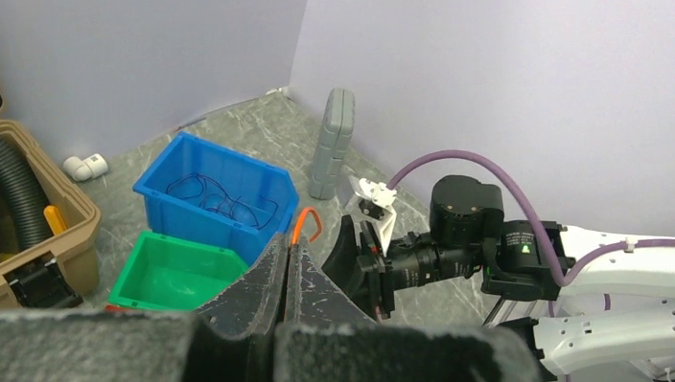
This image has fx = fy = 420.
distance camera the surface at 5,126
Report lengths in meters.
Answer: approximately 0.537 meters
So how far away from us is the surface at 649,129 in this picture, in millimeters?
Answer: approximately 646 millimeters
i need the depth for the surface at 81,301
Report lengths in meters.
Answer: approximately 0.443 meters
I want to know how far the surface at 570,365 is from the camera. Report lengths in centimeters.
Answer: approximately 54.7 centimeters
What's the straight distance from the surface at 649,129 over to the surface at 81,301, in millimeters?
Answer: approximately 810 millimeters
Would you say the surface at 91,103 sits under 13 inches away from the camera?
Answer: no
